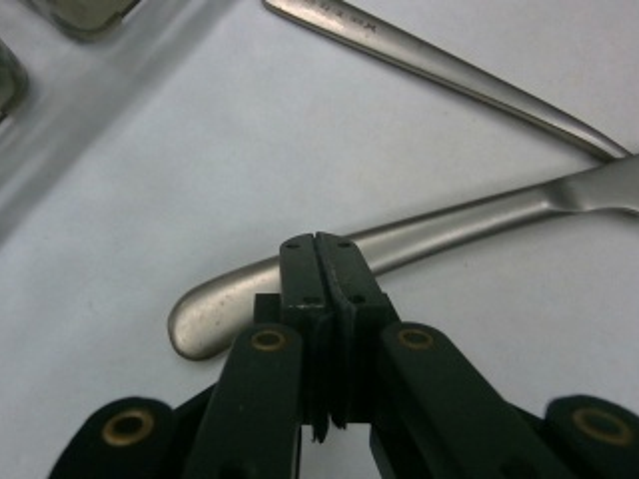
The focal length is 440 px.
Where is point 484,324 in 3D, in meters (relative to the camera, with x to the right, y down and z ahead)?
(0.045, 0.023, 0.123)

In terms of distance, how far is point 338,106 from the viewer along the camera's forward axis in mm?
131

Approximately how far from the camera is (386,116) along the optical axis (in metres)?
0.133

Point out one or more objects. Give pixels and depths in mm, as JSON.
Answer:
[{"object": "knife handle", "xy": [456, 214], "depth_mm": 129}, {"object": "fork handle", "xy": [444, 70], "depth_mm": 135}]

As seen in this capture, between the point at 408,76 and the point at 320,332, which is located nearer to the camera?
the point at 320,332

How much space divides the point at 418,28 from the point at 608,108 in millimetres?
65

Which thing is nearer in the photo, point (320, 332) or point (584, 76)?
point (320, 332)

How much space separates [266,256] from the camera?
0.389 feet

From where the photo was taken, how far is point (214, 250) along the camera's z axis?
0.116 meters

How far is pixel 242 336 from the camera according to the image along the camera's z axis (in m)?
0.066

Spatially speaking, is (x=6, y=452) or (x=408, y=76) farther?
(x=408, y=76)

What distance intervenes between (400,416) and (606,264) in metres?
0.102

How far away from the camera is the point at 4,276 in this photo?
10.6cm

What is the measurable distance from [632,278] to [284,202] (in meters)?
0.103

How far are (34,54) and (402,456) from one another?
140 millimetres

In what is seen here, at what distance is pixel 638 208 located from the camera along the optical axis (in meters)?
0.136

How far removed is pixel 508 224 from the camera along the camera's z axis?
13.0cm

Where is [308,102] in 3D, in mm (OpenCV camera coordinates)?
(-4, -41, 130)
